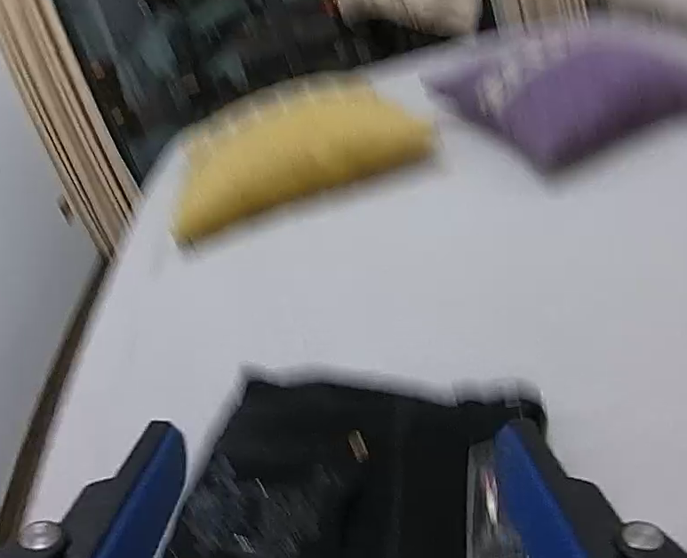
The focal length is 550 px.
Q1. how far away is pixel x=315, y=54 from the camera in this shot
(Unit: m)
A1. Approx. 2.508 m.

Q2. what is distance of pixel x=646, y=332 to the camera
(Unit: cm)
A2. Approx. 43.5 cm.

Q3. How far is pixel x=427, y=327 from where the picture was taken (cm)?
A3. Approx. 52.8 cm.

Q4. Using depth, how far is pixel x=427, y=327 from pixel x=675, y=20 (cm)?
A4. Approx. 130.0 cm.

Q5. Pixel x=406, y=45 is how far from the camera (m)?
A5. Approx. 2.103 m.

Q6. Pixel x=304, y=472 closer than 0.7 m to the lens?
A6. Yes.

